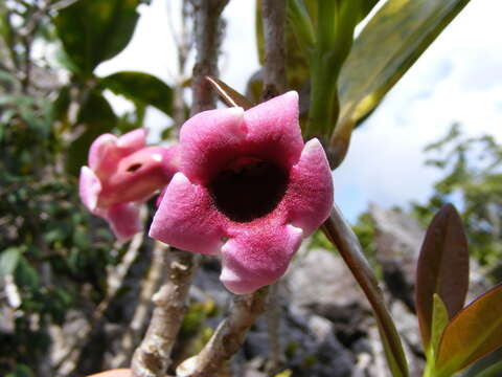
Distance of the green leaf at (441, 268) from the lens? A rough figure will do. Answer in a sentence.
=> The green leaf at (441, 268) is at a depth of 0.16 meters.
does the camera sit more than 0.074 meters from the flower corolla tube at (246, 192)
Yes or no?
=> yes
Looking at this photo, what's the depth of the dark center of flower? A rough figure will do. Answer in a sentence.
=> In camera coordinates, the dark center of flower has a depth of 0.12 meters.
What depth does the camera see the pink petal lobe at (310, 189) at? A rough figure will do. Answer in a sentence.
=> The pink petal lobe at (310, 189) appears at a camera distance of 0.11 meters.
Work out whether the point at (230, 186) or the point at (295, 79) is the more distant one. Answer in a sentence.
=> Between the point at (230, 186) and the point at (295, 79), the one lying at greater depth is the point at (295, 79).
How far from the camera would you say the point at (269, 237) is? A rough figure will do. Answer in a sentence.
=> The distance from the camera to the point at (269, 237) is 0.11 meters.
